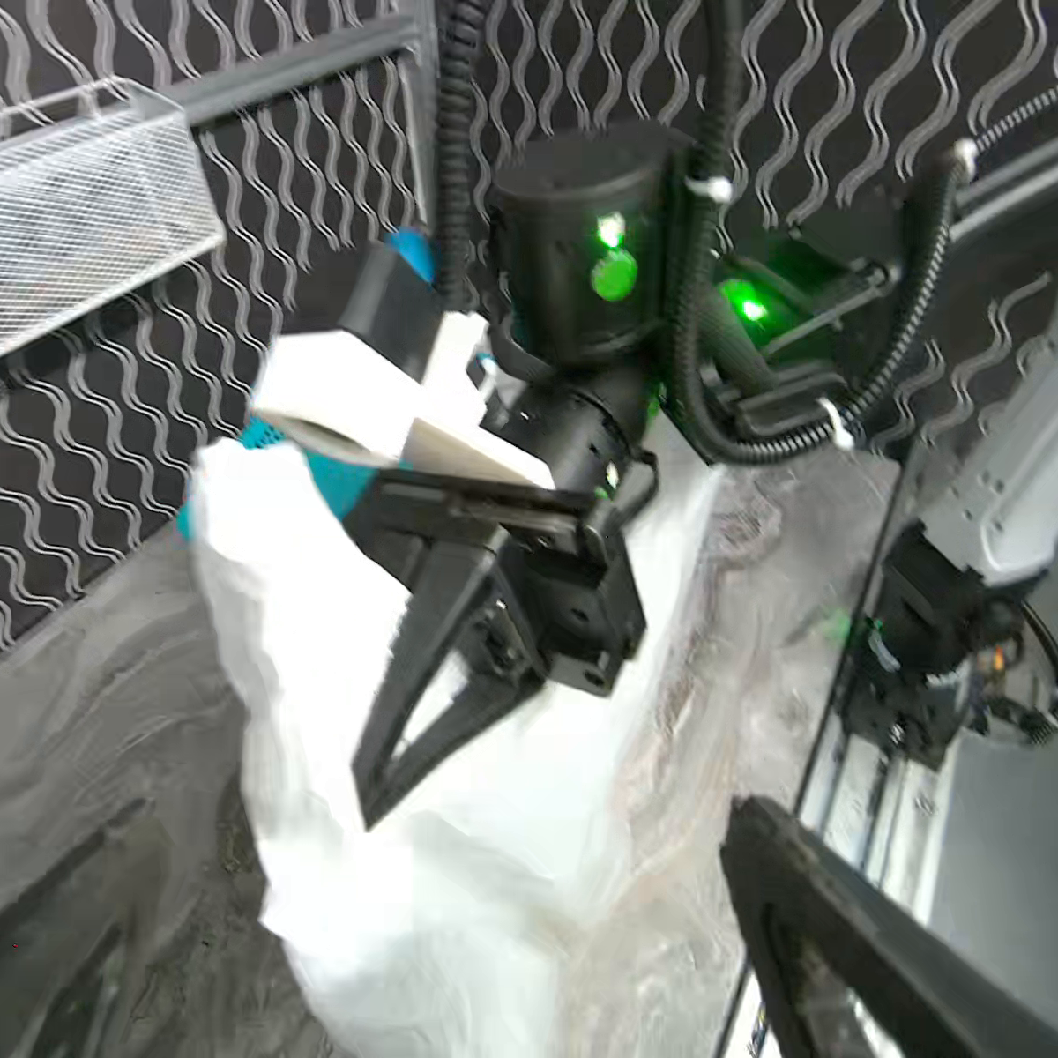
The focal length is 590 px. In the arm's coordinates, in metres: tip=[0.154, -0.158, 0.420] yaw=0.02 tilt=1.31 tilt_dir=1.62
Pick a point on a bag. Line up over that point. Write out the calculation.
Bag: pixel (447, 899)
Going straight down, the gripper lands: below the picture
Gap right in the picture ~ -0.013 m
Gap up in the picture ~ 0.020 m
Picture right, in the arm's axes = (cos(yaw), sin(yaw)) = (cos(0.02), sin(0.02)) = (1.000, 0.020)
Picture up, in the arm's axes = (-sin(yaw), cos(yaw)) = (-0.020, 1.000)
Move = gap right * picture right + gap up * picture up = -0.013 * (1.000, 0.020) + 0.020 * (-0.020, 1.000) = (-0.013, 0.020) m
Target = tip + move = (0.154, -0.158) + (-0.013, 0.020) = (0.141, -0.138) m
Length of the move = sqrt((-0.013)**2 + 0.020**2) = 0.024 m
Lined up before the move (within 0.02 m)? 0.024 >= 0.02, so no
